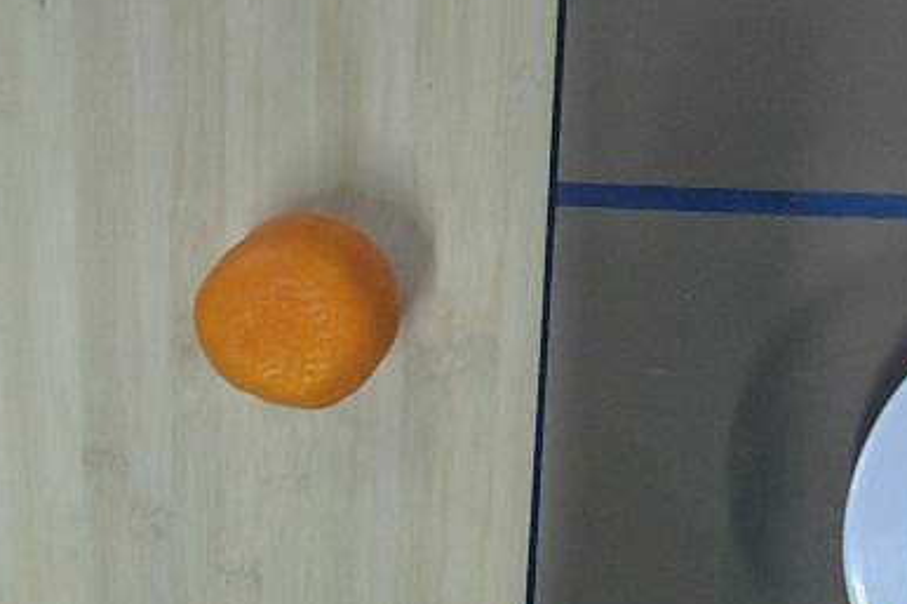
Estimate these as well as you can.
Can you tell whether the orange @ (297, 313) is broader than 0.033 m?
yes
